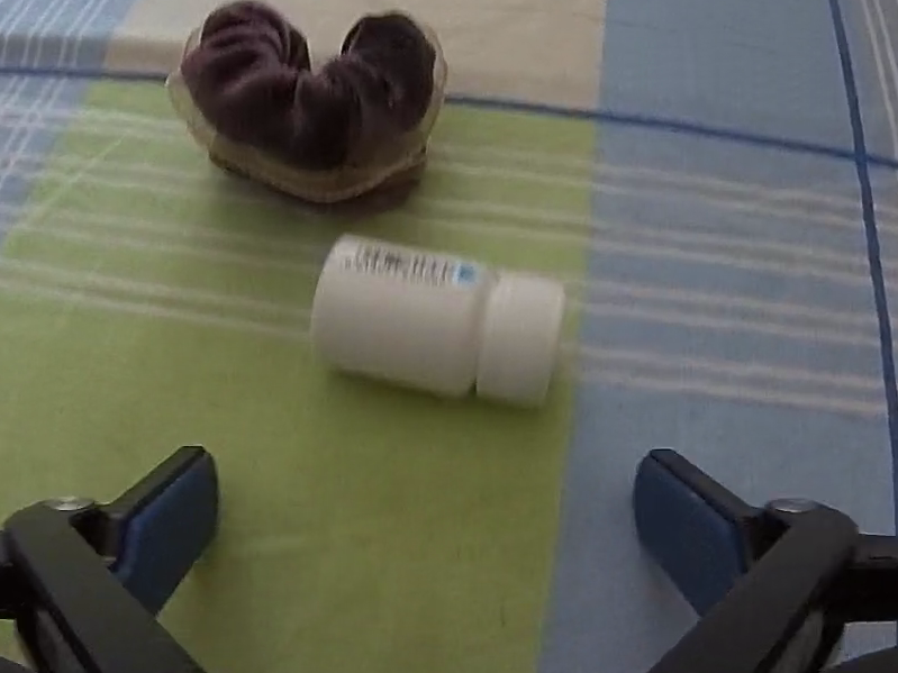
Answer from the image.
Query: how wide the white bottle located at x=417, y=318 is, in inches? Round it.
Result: 1
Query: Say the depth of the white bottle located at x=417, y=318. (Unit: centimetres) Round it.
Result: 16
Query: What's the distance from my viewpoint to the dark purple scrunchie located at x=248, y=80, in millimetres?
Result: 175
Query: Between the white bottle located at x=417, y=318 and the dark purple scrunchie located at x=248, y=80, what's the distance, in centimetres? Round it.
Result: 6
